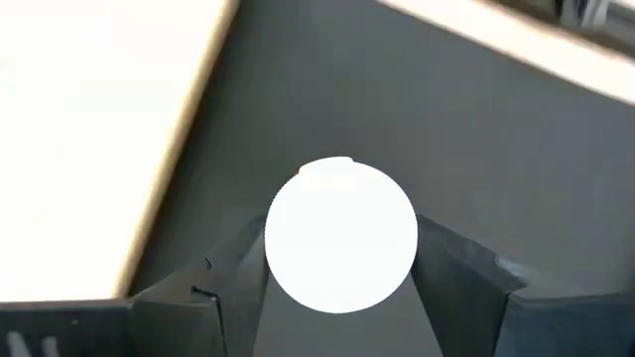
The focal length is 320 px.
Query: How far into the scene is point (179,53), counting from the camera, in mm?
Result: Point (179,53) sits about 168 mm away.
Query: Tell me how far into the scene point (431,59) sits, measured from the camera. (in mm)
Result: Approximately 206 mm.
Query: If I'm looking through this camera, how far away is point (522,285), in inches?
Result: Somewhere near 2.4 in.
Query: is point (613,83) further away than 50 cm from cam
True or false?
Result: False
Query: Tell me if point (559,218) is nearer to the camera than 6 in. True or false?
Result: False
